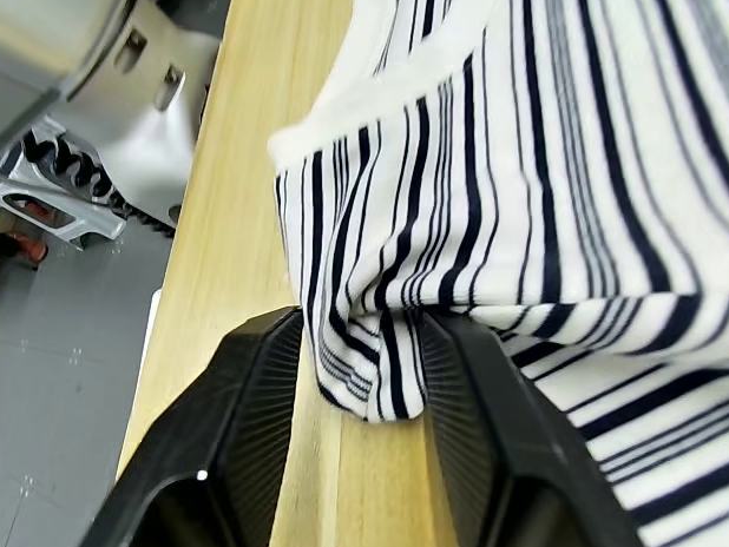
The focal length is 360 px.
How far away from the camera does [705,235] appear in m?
0.078

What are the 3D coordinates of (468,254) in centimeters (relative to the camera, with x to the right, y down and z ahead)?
(2.7, -0.5, 9.3)

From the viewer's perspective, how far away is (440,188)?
0.106 meters

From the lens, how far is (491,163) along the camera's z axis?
102mm

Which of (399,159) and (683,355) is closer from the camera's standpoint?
(683,355)

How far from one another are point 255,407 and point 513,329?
0.057 metres

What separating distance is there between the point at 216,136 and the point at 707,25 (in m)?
0.204

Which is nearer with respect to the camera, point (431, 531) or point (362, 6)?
point (431, 531)

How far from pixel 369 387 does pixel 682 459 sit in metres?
0.072

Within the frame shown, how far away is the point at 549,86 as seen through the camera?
10.6cm

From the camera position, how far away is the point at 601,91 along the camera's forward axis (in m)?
0.099

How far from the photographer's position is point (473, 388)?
6.0 cm

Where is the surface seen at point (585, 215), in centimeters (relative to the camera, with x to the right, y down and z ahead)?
(5.3, -1.4, 8.7)

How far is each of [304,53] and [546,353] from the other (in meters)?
0.189

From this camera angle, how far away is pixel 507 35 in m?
0.120

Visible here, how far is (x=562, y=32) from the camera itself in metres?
0.111

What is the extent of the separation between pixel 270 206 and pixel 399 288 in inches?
3.42

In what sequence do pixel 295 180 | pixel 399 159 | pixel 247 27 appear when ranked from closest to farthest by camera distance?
pixel 399 159 < pixel 295 180 < pixel 247 27

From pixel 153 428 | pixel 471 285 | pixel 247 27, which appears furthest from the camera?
pixel 247 27

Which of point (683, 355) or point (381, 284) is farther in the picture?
point (381, 284)

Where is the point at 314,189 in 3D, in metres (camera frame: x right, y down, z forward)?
(-0.019, -0.032, 0.140)

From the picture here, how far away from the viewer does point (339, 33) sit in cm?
18.4

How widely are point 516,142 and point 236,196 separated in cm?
12.7
